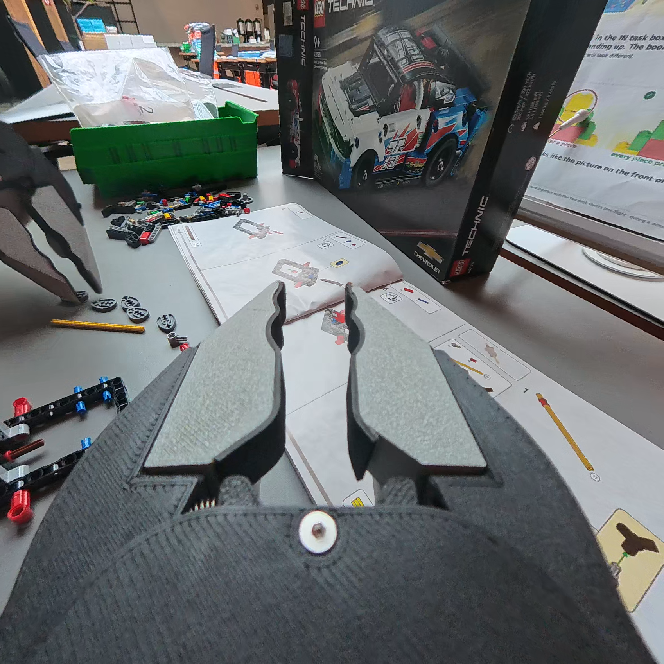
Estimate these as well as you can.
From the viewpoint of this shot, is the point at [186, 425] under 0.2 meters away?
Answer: Yes.
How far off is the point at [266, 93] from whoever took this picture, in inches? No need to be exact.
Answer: 39 inches.
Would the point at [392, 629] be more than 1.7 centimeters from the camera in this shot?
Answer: Yes.
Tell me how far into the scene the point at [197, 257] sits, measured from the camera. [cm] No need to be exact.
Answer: 36 centimeters.
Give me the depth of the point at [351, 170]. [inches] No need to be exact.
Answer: 18 inches.
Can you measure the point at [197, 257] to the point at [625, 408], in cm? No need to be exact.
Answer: 41 centimeters.
